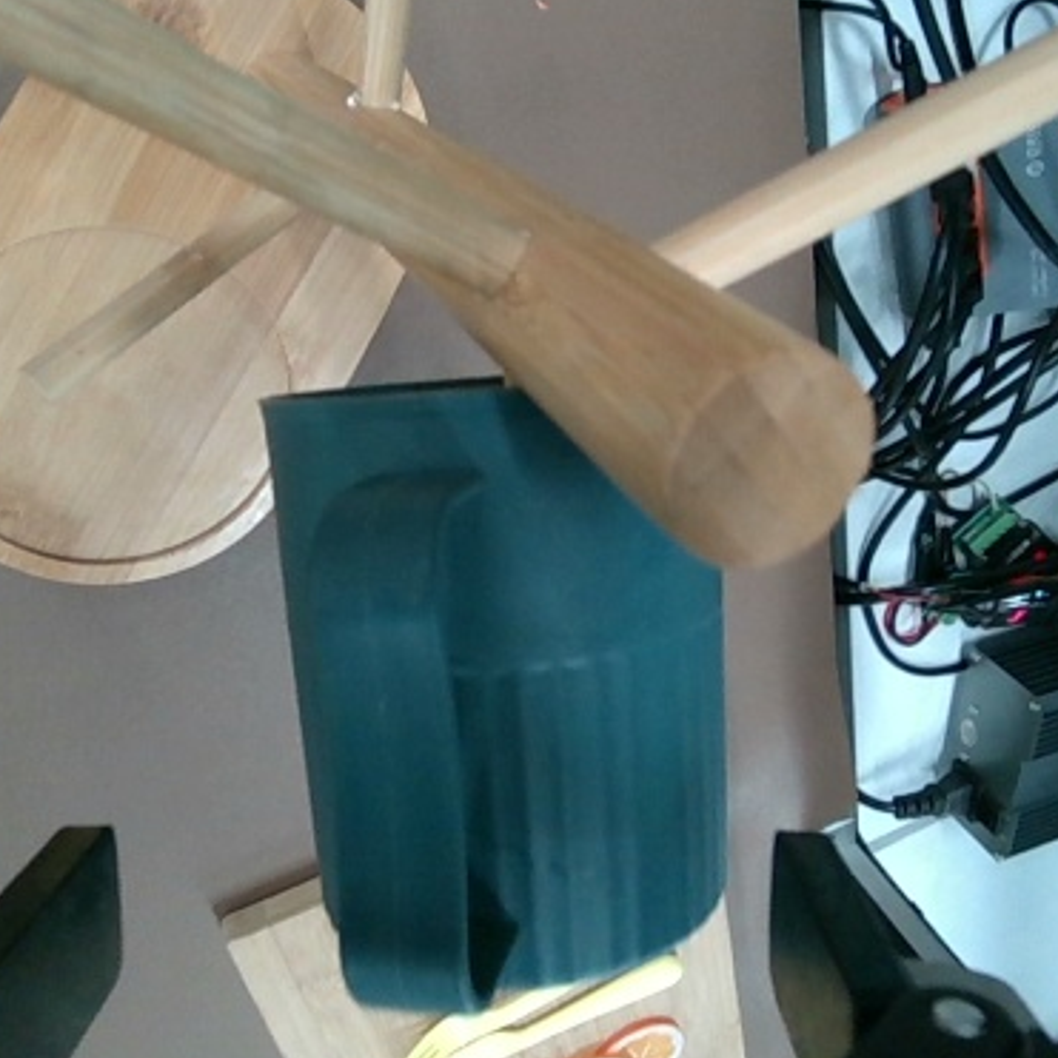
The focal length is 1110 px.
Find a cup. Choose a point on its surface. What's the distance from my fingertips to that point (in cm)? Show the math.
Where the fingertips would meet: at (444, 895), depth ≈ 16.4 cm
Cup: at (500, 634), depth ≈ 16.2 cm
Ahead = object depth − fingertip depth = 16.2 − 16.4 = -0.2 cm
Right of the fingertips ≈ 0.8 cm
Down from the fingertips ≈ -3.9 cm
Distance = √(ahead² + right² + down²) = √((-0.2)² + 0.8² + (-3.9)²) = 4.0 cm
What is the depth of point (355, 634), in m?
0.144
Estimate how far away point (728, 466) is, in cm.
10.8
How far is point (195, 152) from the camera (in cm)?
11.4
